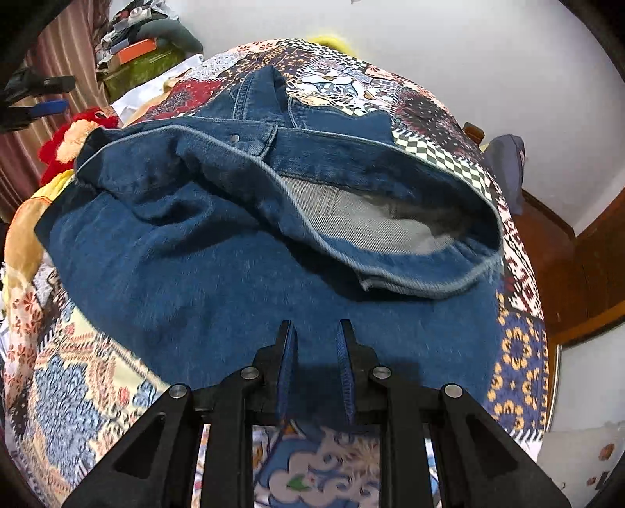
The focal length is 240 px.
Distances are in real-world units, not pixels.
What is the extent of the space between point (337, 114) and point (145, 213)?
22.3 cm

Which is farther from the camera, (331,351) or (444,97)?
(444,97)

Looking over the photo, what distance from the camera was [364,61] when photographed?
470 millimetres

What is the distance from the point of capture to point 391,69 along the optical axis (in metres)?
0.91

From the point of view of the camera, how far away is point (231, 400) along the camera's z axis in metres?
0.06

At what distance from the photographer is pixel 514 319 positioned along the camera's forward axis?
17.3cm

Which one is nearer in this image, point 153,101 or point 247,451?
point 247,451

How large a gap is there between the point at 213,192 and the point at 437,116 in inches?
18.39

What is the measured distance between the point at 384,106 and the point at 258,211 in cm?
37.2

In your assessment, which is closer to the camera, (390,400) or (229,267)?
(390,400)

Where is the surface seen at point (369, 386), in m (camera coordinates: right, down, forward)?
(0.018, 0.041, 0.072)

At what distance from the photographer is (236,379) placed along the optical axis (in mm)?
71

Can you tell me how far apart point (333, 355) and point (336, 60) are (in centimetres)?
64.5

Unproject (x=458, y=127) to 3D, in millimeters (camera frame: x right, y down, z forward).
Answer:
(333, -317, 416)

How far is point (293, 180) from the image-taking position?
16.8 centimetres

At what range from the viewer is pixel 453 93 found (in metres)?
0.87

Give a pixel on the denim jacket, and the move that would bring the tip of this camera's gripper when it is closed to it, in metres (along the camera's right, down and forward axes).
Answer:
(242, 242), offset (-0.051, -0.051, 0.029)

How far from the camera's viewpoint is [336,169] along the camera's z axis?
163 mm
